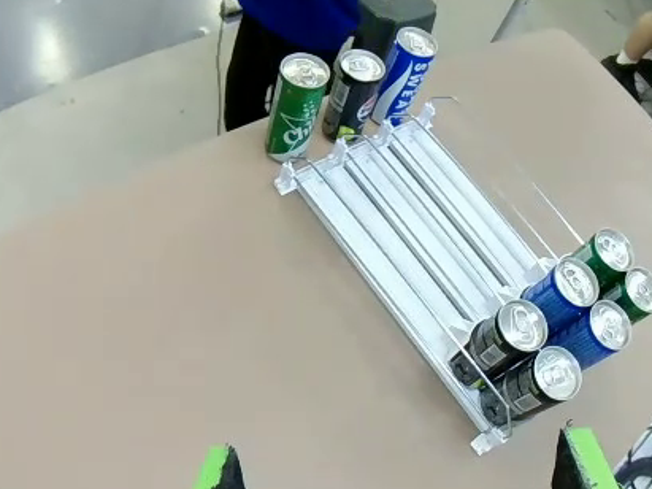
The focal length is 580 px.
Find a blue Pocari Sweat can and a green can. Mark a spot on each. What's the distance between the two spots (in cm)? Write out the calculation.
Blue Pocari Sweat can: pixel (602, 332), depth ≈ 51.1 cm
Green can: pixel (302, 81), depth ≈ 56.0 cm
Difference across the image ≈ 38.4 cm
Depth difference = 56.0 - 51.1 = 4.9 cm
Straight-line distance = √(difference across the image² + depth difference²) = √(38.4² + 4.9²) = 38.7 cm
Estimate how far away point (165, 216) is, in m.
0.598
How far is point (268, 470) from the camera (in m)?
0.519
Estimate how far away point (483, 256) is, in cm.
68.4
